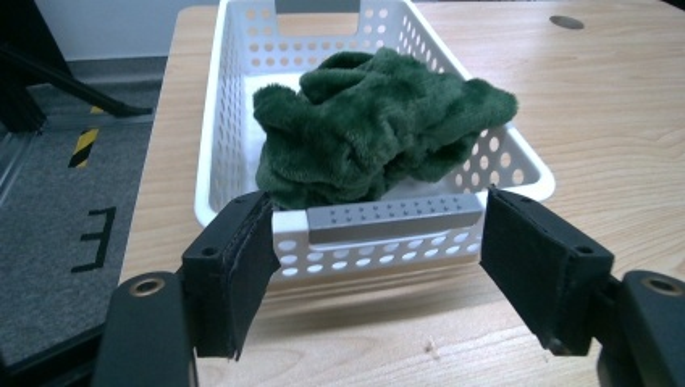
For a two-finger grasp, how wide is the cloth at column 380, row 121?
Approx. 0.082m

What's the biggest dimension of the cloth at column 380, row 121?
Approx. 0.150m

